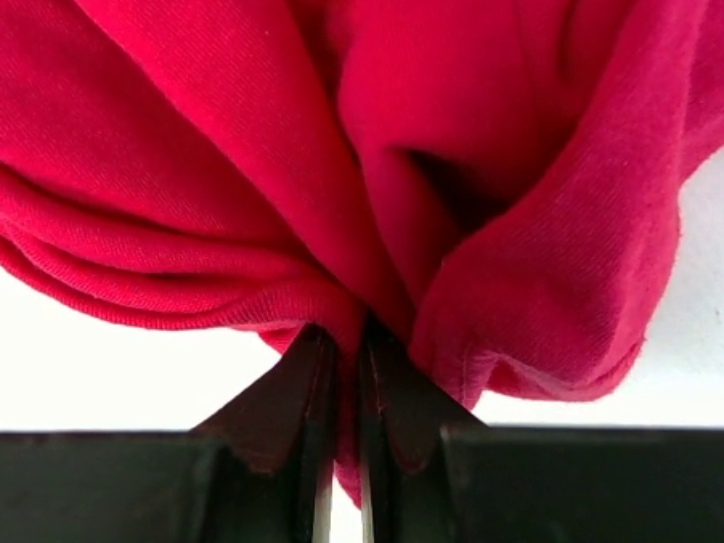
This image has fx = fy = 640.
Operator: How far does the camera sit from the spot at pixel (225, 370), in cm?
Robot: Approximately 19.1 cm.
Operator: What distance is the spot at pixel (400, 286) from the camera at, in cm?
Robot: Approximately 13.2 cm.
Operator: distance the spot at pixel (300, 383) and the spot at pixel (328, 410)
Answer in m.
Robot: About 0.013 m, straight-line.
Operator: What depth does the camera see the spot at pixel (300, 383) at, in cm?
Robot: It's 10.0 cm away.
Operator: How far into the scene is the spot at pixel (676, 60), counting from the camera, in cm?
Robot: Depth: 9.1 cm.
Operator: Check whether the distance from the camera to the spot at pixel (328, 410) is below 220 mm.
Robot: Yes.
